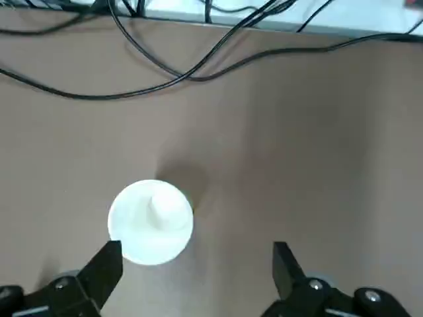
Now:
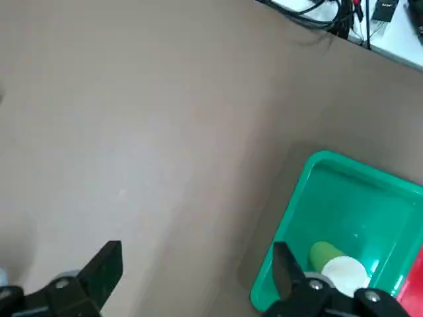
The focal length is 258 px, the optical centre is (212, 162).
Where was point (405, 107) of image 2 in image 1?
out of view
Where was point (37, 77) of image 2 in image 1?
[101, 233]
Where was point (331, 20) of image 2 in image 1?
out of view
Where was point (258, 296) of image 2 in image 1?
out of view
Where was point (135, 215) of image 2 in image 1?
out of view
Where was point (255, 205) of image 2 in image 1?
out of view
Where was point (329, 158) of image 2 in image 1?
out of view
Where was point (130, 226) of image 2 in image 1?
out of view
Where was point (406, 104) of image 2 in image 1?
out of view
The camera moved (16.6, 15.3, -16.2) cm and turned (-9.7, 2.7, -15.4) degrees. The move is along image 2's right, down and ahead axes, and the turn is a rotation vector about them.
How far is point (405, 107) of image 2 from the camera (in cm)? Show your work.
Same point in image 1: out of view, so can't triangulate
Estimated depth ≈ 47.9 cm
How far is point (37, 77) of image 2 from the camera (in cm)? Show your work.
Same point in image 1: (101, 233)
Lens distortion: small
Without the rotation = (101, 233) rotated by (9.7, -2.7, 15.4) degrees = (80, 156)
Parallax in y = 156 - 77 = 79 px
Pixels from centre = 156 - 162 = -6 px
Depth = (focal length * move down - pixels from centre * move ahead) / parallax = (258 * 15.3 - (-6) * (-16.2)) / 79 = (3947.4 - 97.2) / 79 = 3850.2 / 79 = 48.7 cm
